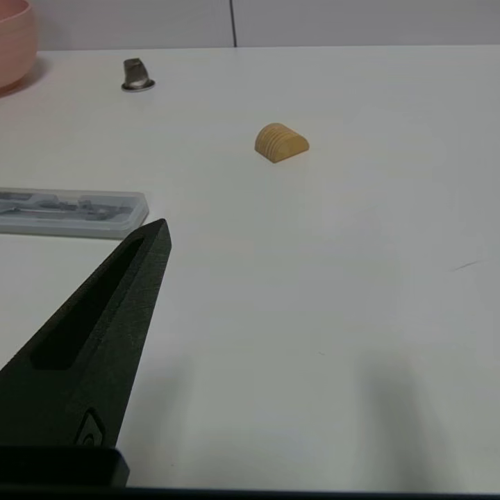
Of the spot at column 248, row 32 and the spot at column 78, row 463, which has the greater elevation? The spot at column 78, row 463.
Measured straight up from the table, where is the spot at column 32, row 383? About 12.7 cm.
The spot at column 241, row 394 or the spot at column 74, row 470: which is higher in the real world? The spot at column 74, row 470.
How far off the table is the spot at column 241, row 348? About 0.0 cm.
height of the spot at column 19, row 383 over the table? About 12.8 cm.
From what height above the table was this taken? About 19.0 cm.
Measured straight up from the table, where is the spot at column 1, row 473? About 13.1 cm.
